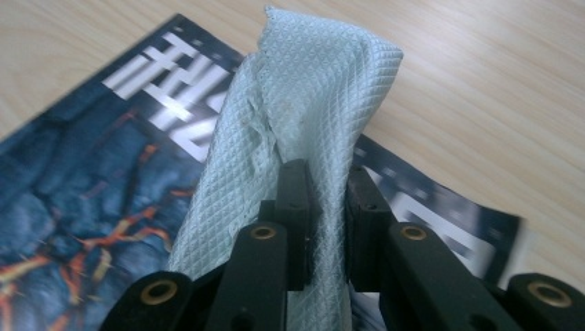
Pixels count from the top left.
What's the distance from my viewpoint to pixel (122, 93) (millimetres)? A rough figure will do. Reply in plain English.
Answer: About 133 mm.
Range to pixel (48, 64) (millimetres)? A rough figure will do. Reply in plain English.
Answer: Somewhere near 148 mm.
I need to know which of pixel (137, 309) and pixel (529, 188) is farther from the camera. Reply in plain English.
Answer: I think pixel (529, 188).
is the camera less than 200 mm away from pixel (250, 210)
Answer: yes
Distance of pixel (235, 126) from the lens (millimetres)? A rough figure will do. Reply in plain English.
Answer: That's 101 mm.
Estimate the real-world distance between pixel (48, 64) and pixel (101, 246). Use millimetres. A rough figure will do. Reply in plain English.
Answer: Looks like 104 mm.
